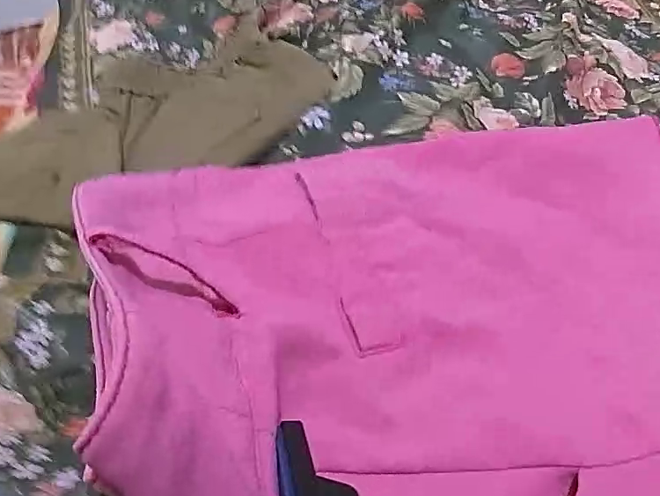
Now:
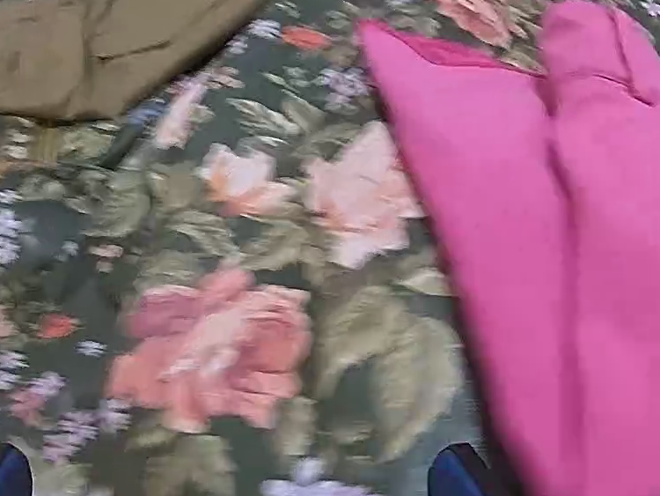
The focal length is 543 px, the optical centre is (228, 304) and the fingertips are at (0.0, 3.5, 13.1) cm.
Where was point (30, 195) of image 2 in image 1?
[63, 308]
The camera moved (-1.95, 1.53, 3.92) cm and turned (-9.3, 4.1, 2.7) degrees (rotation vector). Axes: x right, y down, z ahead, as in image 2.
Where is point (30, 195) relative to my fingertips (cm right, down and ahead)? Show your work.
Match in image 1: (63, 308)
Lens distortion: too large to triangulate
Estimated depth ≈ 28.6 cm
Right of the camera ≈ -11.1 cm
Down from the camera ≈ -6.1 cm
Offset = (right, down, depth) - fingertips = (-11.1, -6.1, 28.6) - (0.0, 3.5, 13.1) = (-11.1, -9.6, 15.5) cm
Would closing now pinch that exact spot? no
